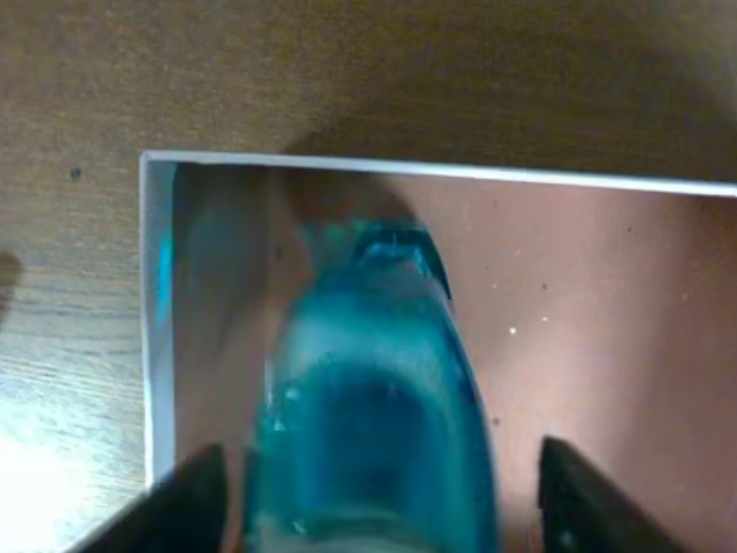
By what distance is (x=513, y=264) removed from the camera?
0.198 metres

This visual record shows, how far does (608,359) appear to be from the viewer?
20.1 cm

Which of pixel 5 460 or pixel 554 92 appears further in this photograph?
pixel 5 460

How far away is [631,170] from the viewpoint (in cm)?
19.0

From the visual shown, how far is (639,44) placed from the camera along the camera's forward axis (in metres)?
0.182

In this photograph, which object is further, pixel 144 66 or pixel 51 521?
pixel 51 521

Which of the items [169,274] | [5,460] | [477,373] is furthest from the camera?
[5,460]

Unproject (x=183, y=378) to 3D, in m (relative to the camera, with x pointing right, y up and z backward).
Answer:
(-0.046, -0.025, -0.131)

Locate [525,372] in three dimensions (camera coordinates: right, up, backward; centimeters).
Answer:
(6.1, -3.7, -20.6)

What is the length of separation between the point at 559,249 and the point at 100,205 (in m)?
0.179

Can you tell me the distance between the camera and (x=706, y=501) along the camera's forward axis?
208 mm

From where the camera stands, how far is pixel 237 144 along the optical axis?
20.1 cm

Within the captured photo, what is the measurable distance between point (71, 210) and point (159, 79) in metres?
0.064

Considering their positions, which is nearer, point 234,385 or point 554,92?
point 554,92

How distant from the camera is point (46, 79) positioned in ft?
0.669

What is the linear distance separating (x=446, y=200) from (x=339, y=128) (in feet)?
0.157

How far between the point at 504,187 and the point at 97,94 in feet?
0.522

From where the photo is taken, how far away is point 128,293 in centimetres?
21.7

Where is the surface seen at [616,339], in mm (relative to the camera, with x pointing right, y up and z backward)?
(94, -24, -200)

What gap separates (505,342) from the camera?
0.670 feet

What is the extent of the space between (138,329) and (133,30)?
117 millimetres

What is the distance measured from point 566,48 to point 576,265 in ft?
0.252

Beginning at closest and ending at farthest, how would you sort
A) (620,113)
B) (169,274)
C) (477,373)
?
(169,274) < (620,113) < (477,373)
